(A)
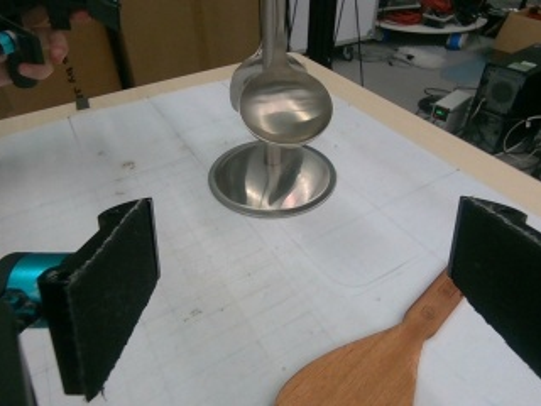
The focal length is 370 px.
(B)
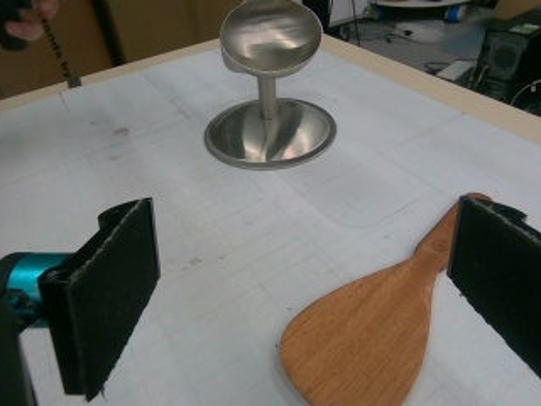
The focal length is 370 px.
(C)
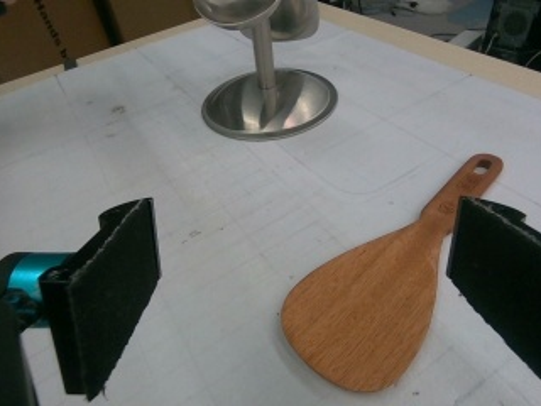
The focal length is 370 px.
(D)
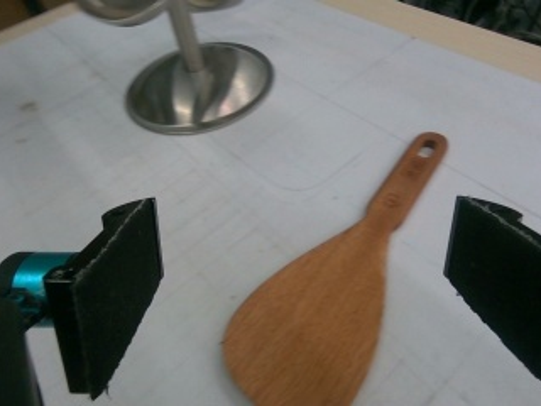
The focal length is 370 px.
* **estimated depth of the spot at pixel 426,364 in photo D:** 7.3 inches.
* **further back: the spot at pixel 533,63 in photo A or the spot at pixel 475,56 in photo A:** The spot at pixel 475,56 in photo A.
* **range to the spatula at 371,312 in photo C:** 8.2 inches.
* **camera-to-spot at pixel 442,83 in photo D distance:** 12.6 inches.
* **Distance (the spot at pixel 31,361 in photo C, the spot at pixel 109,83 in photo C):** 14.8 inches.
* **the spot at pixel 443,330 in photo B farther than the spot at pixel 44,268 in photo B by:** 6.5 inches.
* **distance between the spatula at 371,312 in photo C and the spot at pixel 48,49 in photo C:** 65.2 inches.
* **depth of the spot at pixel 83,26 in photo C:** 59.7 inches.
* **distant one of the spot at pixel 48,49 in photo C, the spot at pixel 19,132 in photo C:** The spot at pixel 48,49 in photo C.
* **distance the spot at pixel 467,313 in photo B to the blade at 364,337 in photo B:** 2.8 inches.
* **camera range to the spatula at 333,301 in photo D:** 8.1 inches.
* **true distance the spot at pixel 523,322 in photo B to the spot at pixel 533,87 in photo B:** 65.8 inches.
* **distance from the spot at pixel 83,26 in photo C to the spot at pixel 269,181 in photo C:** 63.4 inches.
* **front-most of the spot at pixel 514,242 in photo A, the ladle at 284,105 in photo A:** The spot at pixel 514,242 in photo A.
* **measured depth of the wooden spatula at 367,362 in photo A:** 10.1 inches.
